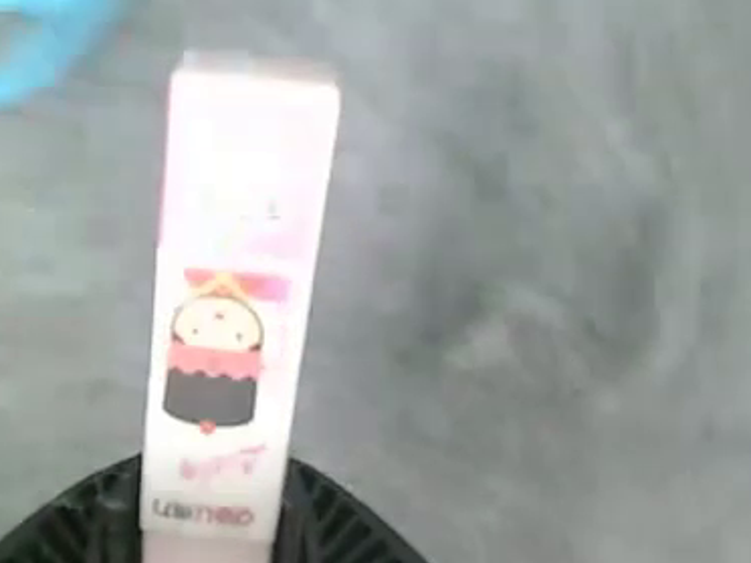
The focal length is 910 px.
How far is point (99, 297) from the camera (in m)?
0.215
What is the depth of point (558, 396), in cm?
23.8
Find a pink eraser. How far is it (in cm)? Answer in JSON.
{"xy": [251, 124], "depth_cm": 10.2}
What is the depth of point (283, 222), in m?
0.107
